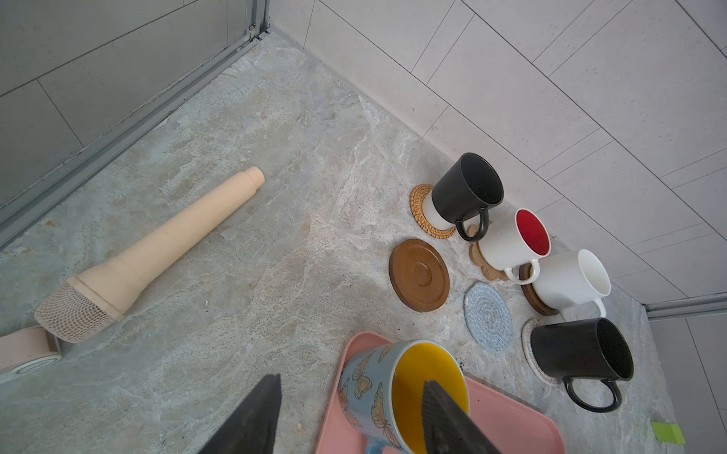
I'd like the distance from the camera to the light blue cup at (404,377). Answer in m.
The depth is 0.294 m.
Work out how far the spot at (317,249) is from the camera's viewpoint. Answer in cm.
It's 35.6 cm away.
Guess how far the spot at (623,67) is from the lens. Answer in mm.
Close to 396 mm.
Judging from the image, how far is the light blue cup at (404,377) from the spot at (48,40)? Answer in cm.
Around 48.8 cm, point to point.
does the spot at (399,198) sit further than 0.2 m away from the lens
yes
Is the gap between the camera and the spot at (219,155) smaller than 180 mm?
no
